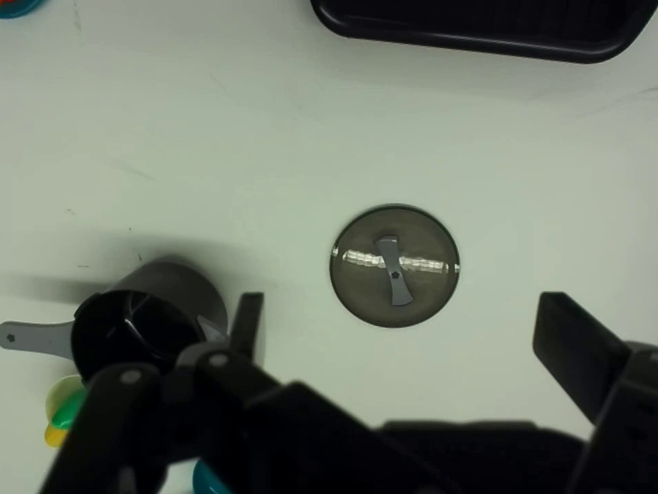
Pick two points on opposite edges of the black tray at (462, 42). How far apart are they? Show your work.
True span ≈ 21.8 cm
Edges: (332, 31), (641, 31)
Apparent span = 641 − 332 = 309 px
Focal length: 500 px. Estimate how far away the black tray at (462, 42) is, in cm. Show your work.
Depth = focal length × true span ÷ apparent span = 500 × 21.8 ÷ 309 = 35.3 cm
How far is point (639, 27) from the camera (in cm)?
35.6
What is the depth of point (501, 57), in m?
0.392
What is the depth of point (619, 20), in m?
0.360
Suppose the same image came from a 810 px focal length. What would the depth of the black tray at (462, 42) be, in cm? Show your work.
Depth = focal length × true span ÷ apparent span = 810 × 21.8 ÷ 309 = 57.1 cm
